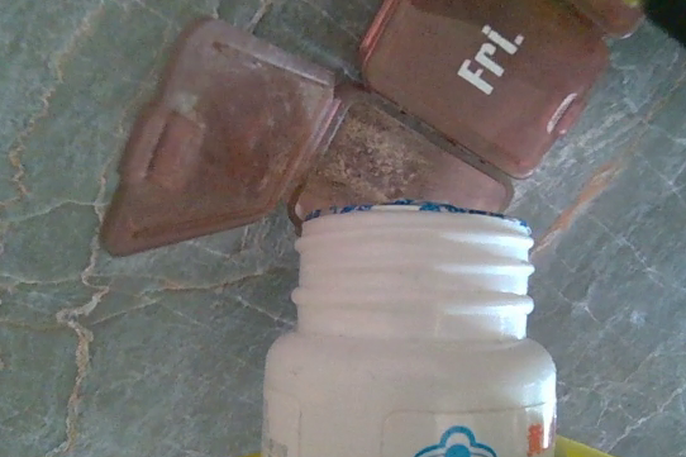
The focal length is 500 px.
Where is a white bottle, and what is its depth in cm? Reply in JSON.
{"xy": [411, 400], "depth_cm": 5.7}
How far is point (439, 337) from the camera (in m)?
0.060
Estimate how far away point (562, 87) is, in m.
0.089
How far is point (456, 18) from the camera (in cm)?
7.9
